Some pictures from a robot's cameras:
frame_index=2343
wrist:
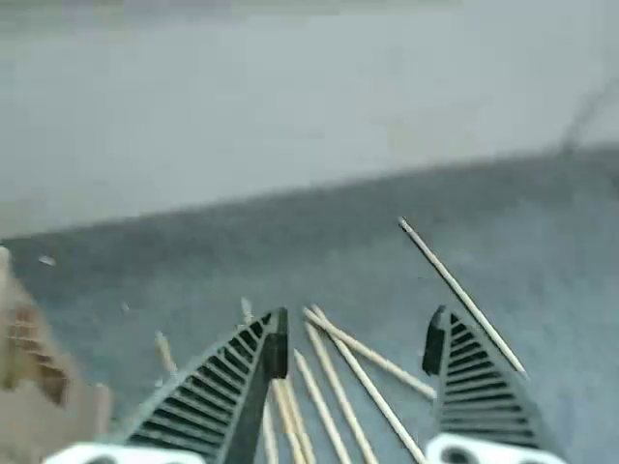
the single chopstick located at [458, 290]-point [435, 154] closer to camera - The single chopstick located at [458, 290]
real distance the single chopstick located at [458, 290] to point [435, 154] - 0.178 m
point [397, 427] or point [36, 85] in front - Point [397, 427]
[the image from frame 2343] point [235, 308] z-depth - 0.378 m
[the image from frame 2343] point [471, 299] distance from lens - 0.374 m
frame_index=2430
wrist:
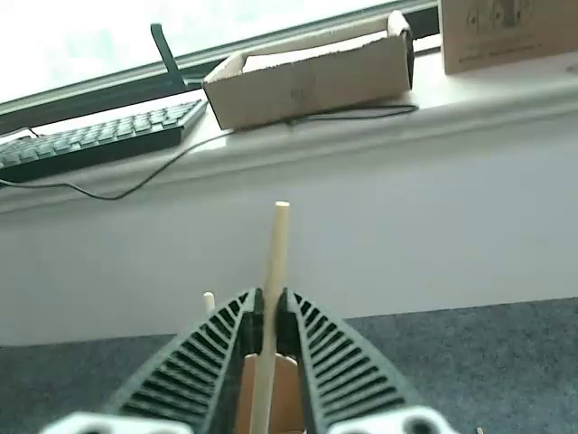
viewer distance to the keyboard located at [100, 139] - 0.442 m
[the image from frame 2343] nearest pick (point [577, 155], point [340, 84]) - Point [340, 84]
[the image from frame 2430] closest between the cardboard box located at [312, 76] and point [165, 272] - The cardboard box located at [312, 76]
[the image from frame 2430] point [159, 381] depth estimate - 0.086 m
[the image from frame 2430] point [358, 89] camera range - 0.357 m
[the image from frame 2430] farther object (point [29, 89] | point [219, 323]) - Point [29, 89]
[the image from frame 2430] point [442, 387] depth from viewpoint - 0.409 m
